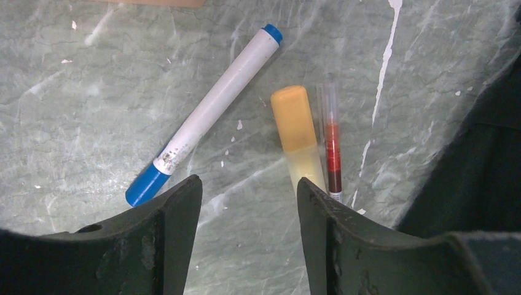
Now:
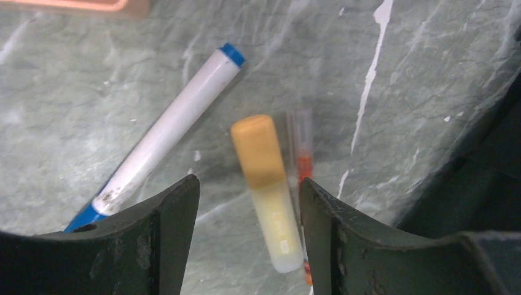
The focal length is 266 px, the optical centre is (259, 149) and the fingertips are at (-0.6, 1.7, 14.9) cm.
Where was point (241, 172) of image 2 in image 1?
[277, 139]
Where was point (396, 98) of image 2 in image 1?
[411, 73]
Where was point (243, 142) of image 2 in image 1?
[281, 109]
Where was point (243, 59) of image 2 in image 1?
[282, 37]
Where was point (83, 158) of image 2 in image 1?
[145, 126]
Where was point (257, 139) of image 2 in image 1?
[293, 105]
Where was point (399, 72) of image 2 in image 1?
[412, 50]
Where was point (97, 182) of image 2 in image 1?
[156, 146]
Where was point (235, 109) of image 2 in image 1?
[272, 82]
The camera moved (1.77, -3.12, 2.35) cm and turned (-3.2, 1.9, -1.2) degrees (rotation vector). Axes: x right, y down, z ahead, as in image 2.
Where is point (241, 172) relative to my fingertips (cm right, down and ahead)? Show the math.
In image 1: (277, 139)
Lens distortion: small
Without the rotation = (277, 139) rotated by (3.2, -1.9, 1.2) degrees = (269, 124)
Disparity in y = 124 - 172 = -48 px
Pixels from centre = 124 - 149 = -25 px
Depth = (focal length · move down - pixels from centre · move ahead) / disparity = (266 · (-3.12) - (-25) · 2.35) / (-48) = (-829.92 - (-58.75)) / (-48) = -771.17 / (-48) = 16.1 cm
Right of the camera = (x - centre x) · depth / focal length = (241 - 259) · 16.1 / 266 = -1.1 cm
Down from the camera = (y - centre y) · depth / focal length = (172 - 149) · 16.1 / 266 = 1.4 cm
From the fingertips = (right, down, depth) - fingertips = (-1.1, 1.4, 16.1) - (-0.6, 1.7, 14.9) = (-0.5, -0.3, 1.2) cm
Would the fingertips close on that exact spot? maybe
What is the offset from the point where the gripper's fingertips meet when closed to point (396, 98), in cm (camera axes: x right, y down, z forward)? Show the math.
In image 1: (411, 73)
Lens distortion: small
Without the rotation = (411, 73) rotated by (3.2, -1.9, 1.2) degrees = (404, 61)
Disparity in y = 61 - 98 = -37 px
Pixels from centre = 61 - 149 = -88 px
Depth = (focal length · move down - pixels from centre · move ahead) / disparity = (266 · (-3.12) - (-88) · 2.35) / (-37) = (-829.92 - (-206.8)) / (-37) = -623.12 / (-37) = 16.8 cm
Right of the camera = (x - centre x) · depth / focal length = (396 - 259) · 16.8 / 266 = 8.7 cm
Down from the camera = (y - centre y) · depth / focal length = (98 - 149) · 16.8 / 266 = -3.2 cm
From the fingertips = (right, down, depth) - fingertips = (8.7, -3.2, 16.8) - (-0.6, 1.7, 14.9) = (9.3, -4.9, 1.9) cm
Would the fingertips close on that exact spot? no
